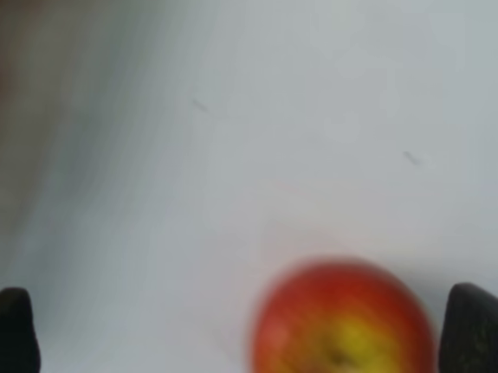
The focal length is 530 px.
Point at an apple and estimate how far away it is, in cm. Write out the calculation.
Pixel: (340, 316)
Edges: (259, 316), (424, 316)
Size in the image = 424 - 259 = 165 px
Actual size ~ 7.0 cm
Depth = focal length * actual size / size in the image = 530 * 7.0 / 165 = 22.5 cm
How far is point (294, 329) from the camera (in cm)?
21.8
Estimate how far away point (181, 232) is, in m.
0.29
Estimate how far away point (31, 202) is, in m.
0.29
